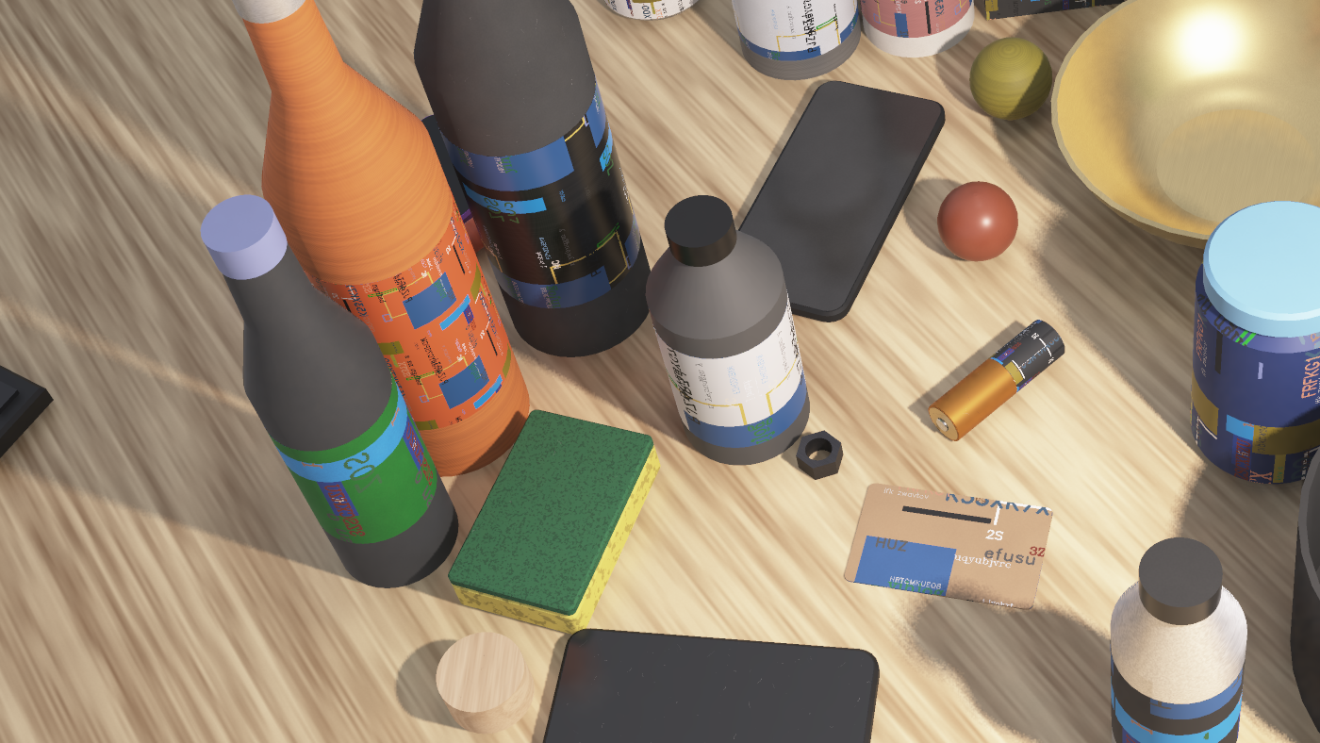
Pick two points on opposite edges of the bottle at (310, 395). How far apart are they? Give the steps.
Real size ≈ 5.8 cm
Endpoints: (261, 420), (383, 359)
Size in the image = √((383 − 261)² + (420 − 359)²) = 136 px
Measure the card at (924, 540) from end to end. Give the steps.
Real size ≈ 8.5 cm
Endpoints: (857, 530), (1042, 559)
Size in the image = √((1042 − 857)² + (559 − 530)²) = 187 px
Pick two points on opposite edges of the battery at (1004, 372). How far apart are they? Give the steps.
Real size ≈ 7.4 cm
Endpoints: (937, 428), (1055, 331)
Size in the image = √((1055 − 937)² + (428 − 331)²) = 153 px
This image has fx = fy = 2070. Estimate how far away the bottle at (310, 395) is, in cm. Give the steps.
Depth = focal length × real size / size in the image = 2070 × 5.8 / 136 = 88.3 cm
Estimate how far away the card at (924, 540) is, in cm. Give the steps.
Depth = focal length × real size / size in the image = 2070 × 8.5 / 187 = 94.1 cm
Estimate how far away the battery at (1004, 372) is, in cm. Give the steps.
Depth = focal length × real size / size in the image = 2070 × 7.4 / 153 = 100.1 cm
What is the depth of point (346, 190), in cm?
86.1
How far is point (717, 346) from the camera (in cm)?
91.4
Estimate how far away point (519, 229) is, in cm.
96.9
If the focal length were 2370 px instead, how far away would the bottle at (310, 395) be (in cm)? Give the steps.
Depth = focal length × real size / size in the image = 2370 × 5.8 / 136 = 101.1 cm
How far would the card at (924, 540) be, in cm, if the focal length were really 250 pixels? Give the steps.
Depth = focal length × real size / size in the image = 250 × 8.5 / 187 = 11.4 cm
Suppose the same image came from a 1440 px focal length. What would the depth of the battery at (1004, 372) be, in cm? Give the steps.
Depth = focal length × real size / size in the image = 1440 × 7.4 / 153 = 69.6 cm
